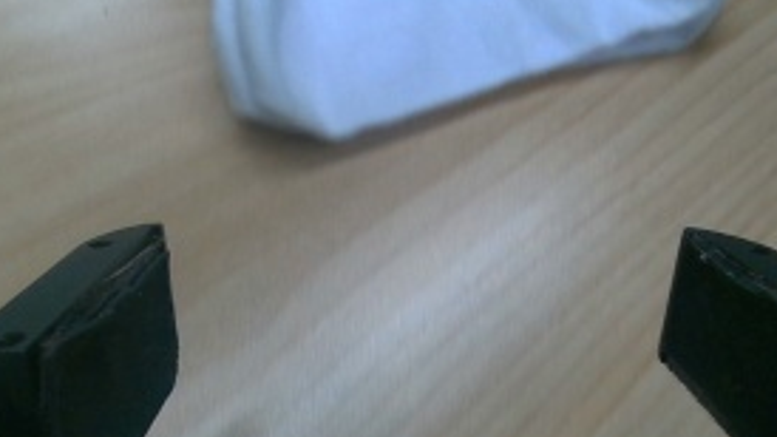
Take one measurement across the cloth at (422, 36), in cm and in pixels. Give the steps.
Physical size ≈ 16.3 cm
Edges: (216, 36), (696, 36)
Size in the image = 696 − 216 = 480 px
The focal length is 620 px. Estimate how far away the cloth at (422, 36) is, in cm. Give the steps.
Depth = focal length × physical size ÷ size in the image = 620 × 16.3 ÷ 480 = 21.1 cm
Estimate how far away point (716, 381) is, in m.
0.089
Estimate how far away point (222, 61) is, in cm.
18.6
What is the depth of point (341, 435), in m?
0.143
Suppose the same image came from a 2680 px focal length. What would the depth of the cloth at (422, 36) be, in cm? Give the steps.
Depth = focal length × physical size ÷ size in the image = 2680 × 16.3 ÷ 480 = 91.0 cm
